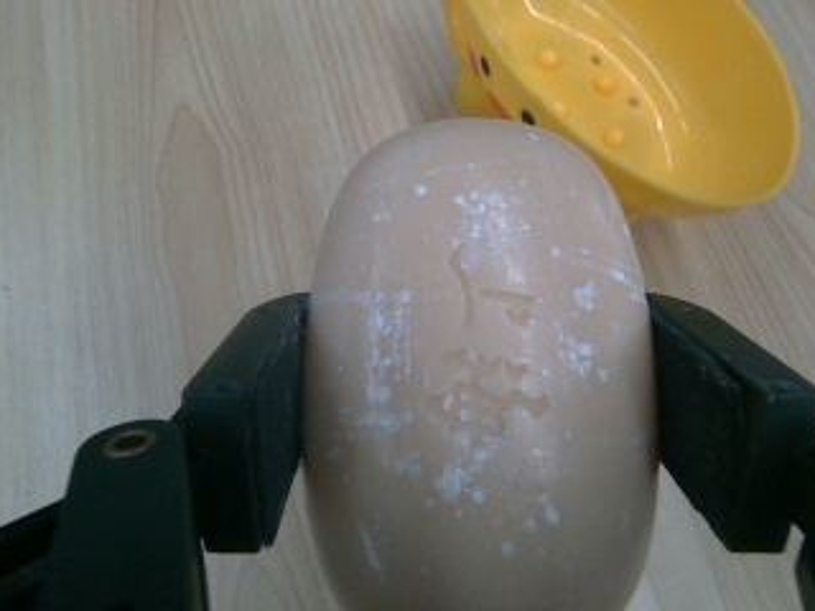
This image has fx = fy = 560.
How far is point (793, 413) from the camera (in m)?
0.063
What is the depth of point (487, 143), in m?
0.084
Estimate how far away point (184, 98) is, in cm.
20.8
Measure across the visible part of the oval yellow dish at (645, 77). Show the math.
True span ≈ 10.5 cm
Edges: (459, 108), (795, 108)
Span in pixels = 795 - 459 = 336 px
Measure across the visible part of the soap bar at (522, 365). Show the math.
True span ≈ 4.9 cm
Edges: (306, 365), (650, 365)
Span in pixels = 650 - 306 = 344 px
